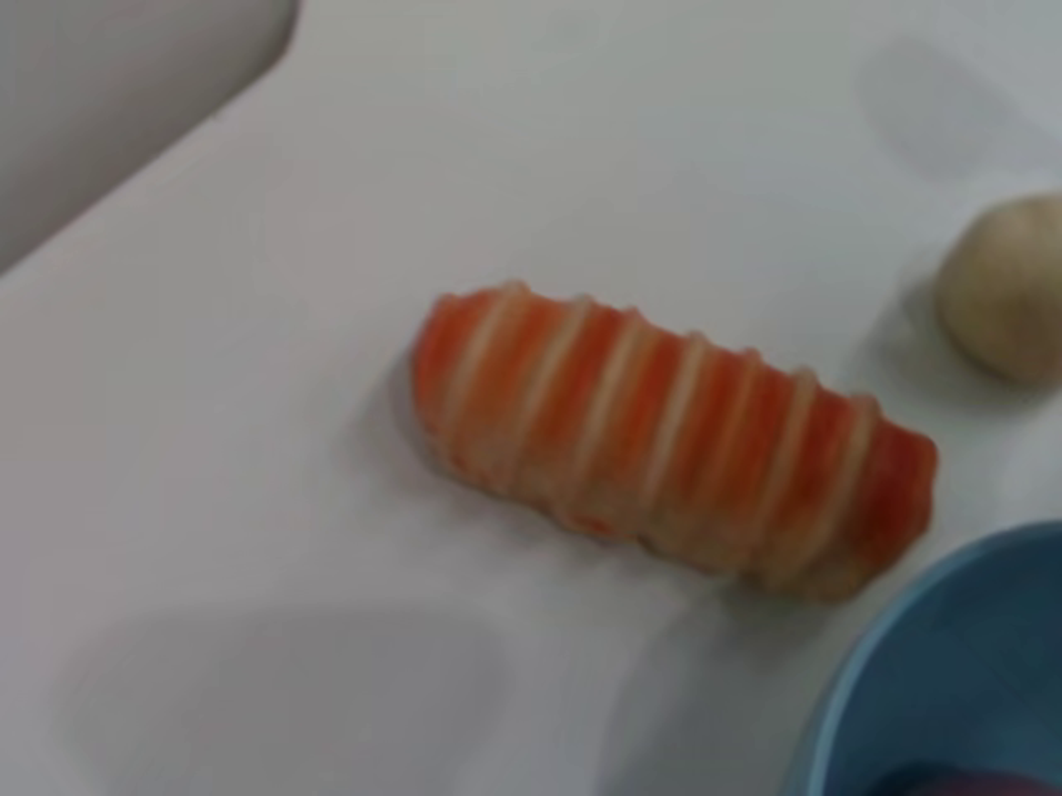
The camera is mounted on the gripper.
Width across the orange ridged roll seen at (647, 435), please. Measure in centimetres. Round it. 6 centimetres
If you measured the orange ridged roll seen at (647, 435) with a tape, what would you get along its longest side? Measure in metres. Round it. 0.14 metres
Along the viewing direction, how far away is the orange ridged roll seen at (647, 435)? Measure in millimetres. 252 millimetres
